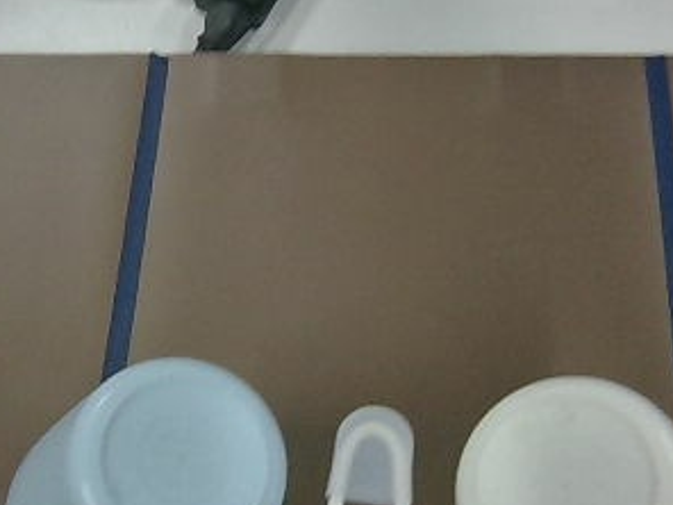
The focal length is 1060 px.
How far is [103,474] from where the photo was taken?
27.0 centimetres

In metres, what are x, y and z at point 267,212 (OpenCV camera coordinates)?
(-0.031, -0.018, 0.478)

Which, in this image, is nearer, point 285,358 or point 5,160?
point 285,358

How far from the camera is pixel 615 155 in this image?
0.476 meters

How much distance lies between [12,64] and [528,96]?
0.256 m

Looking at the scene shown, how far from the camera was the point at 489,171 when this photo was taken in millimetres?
478

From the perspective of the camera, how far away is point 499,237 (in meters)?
0.462

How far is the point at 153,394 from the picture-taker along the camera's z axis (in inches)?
10.83

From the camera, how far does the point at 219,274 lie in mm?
466

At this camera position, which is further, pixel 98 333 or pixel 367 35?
pixel 367 35

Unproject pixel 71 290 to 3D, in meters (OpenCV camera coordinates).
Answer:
(-0.118, 0.017, 0.468)

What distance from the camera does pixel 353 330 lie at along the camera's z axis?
448 mm

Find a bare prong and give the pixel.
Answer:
[369, 440]

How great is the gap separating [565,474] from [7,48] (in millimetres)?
464

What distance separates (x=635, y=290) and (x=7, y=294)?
0.896ft

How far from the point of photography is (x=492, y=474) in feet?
0.979

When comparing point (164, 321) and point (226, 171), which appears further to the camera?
point (226, 171)

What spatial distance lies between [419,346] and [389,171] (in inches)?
3.40
